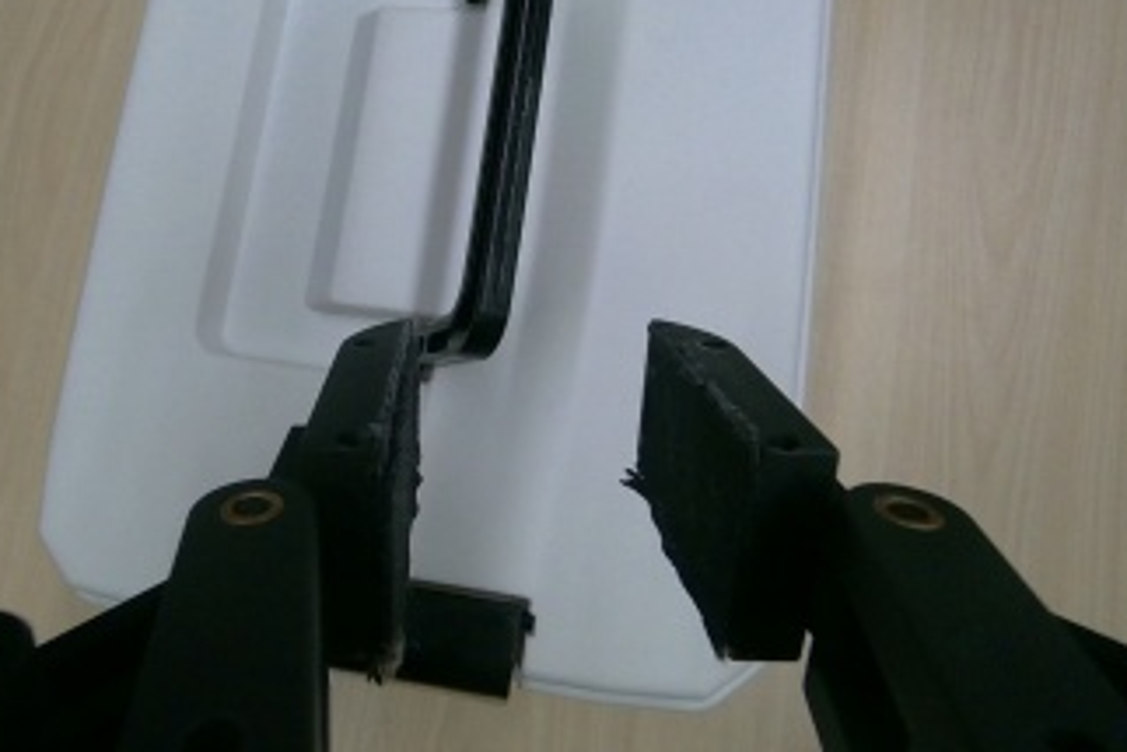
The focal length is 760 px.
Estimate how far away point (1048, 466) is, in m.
0.293
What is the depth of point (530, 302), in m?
0.177
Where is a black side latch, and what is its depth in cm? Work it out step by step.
Location: (470, 638)
Opposite edges: (456, 691), (475, 588)
Size in pixels = √((475 - 456)² + (691 - 588)²) = 105 px
Physical size ≈ 2.4 cm
Distance from the camera = focal length · physical size / size in pixels = 760 · 2.4 / 105 = 17.4 cm
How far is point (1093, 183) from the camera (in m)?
0.309
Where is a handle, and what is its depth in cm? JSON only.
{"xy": [505, 176], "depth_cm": 14.1}
